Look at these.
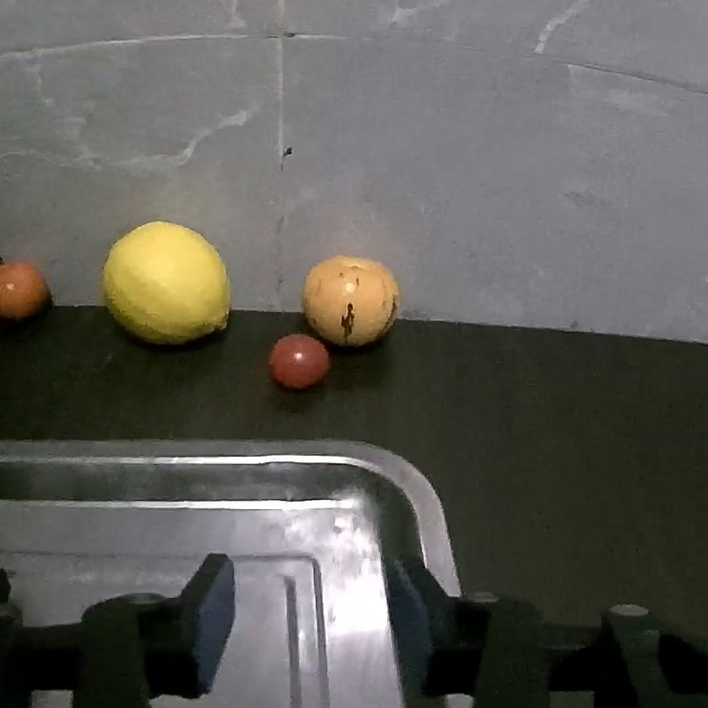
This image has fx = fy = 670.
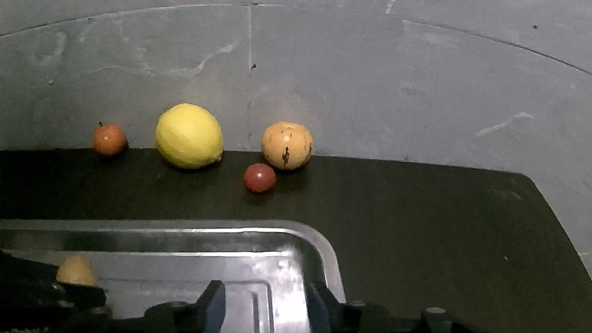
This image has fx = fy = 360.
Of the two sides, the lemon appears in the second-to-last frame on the left.
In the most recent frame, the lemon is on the left.
